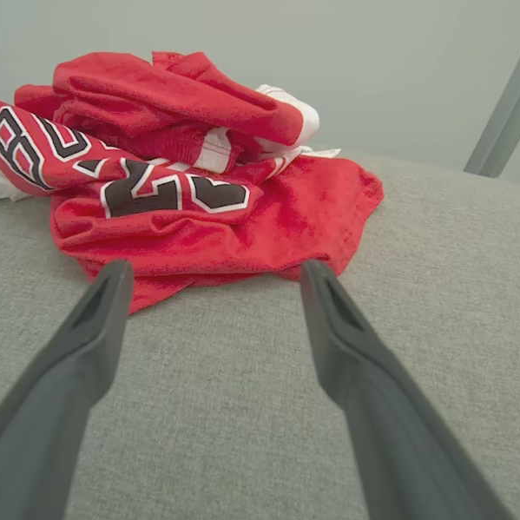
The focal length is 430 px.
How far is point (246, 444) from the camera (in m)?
0.174
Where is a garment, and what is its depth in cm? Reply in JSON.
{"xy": [166, 108], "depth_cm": 25.5}
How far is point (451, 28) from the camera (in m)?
0.647
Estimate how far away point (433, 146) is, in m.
0.768
